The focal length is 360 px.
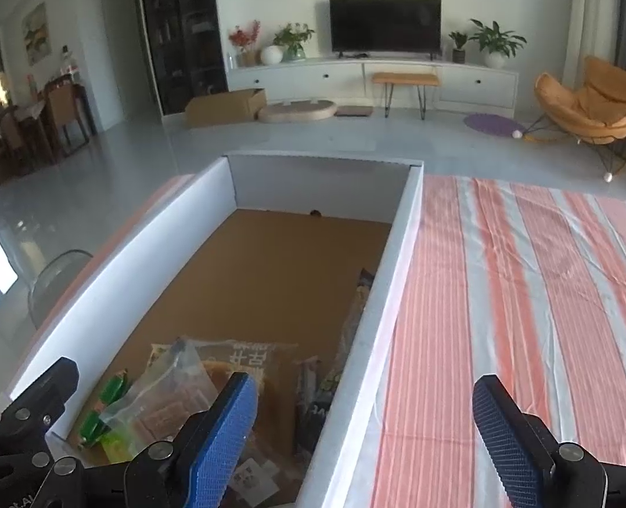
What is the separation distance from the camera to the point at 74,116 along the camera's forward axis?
122.36 inches

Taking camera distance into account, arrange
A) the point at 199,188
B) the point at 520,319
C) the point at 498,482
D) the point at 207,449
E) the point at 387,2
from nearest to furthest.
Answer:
the point at 207,449, the point at 498,482, the point at 520,319, the point at 199,188, the point at 387,2

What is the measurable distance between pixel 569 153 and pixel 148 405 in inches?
99.51

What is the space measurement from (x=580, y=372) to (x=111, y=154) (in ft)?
11.625

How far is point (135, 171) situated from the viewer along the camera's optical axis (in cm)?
240.2

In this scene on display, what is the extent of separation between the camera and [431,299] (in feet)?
1.313

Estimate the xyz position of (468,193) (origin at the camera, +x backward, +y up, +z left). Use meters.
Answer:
(-0.576, 0.110, -0.267)

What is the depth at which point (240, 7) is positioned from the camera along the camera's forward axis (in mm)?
2495

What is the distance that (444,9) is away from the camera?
2162 millimetres

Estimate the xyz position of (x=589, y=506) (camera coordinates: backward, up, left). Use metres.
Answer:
(-0.044, -0.054, -0.058)

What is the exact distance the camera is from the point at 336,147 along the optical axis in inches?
83.08

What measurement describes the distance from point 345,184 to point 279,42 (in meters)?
2.740

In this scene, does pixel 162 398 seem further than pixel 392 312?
No

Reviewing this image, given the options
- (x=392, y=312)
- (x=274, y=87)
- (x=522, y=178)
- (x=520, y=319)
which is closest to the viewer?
(x=392, y=312)

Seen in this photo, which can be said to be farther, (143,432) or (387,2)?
(387,2)

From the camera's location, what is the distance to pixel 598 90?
5.447 feet

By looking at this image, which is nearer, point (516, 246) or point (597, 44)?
point (516, 246)

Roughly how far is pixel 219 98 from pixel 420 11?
1719 millimetres

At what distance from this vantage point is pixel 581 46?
1.763 meters

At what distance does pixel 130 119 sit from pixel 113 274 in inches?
165.84

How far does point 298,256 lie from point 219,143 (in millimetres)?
2253

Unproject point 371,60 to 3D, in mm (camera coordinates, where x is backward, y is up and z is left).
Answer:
(-2454, 1512, -405)

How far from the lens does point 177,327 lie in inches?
16.30
